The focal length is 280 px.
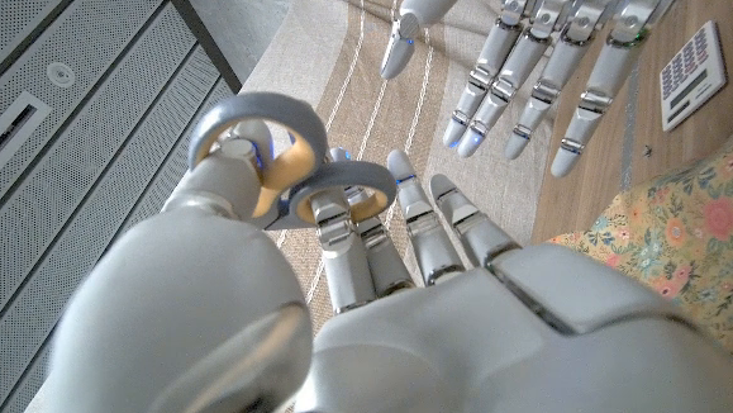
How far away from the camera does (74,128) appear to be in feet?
3.391

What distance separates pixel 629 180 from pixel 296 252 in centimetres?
55.2

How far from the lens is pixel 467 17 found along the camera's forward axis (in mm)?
830

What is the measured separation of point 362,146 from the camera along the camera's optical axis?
2.344 feet

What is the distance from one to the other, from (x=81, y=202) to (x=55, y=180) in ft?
0.371

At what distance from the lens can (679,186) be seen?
8.24 inches

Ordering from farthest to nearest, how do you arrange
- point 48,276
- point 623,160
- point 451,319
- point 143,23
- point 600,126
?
1. point 143,23
2. point 48,276
3. point 600,126
4. point 623,160
5. point 451,319

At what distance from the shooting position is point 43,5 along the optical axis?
909 mm

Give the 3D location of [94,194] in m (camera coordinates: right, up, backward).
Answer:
(-1.108, 0.044, -1.130)

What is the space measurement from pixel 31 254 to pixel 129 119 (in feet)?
1.880

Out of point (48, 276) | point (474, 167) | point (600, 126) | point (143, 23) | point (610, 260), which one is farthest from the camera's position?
point (143, 23)

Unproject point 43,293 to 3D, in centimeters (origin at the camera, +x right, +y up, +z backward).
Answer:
(-122.9, -30.4, -104.2)

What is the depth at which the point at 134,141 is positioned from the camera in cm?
122.9

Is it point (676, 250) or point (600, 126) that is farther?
point (600, 126)

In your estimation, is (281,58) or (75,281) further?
(75,281)

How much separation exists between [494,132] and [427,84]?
213mm

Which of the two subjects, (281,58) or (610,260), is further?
(281,58)

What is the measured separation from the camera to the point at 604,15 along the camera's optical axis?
0.588 feet

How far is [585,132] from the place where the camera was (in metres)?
0.215

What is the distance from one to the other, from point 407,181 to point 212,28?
168.1 centimetres

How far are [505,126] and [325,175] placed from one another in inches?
27.74

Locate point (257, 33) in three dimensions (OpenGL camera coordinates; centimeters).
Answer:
(-50.6, 73.4, -132.6)

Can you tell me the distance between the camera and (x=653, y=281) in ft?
0.719
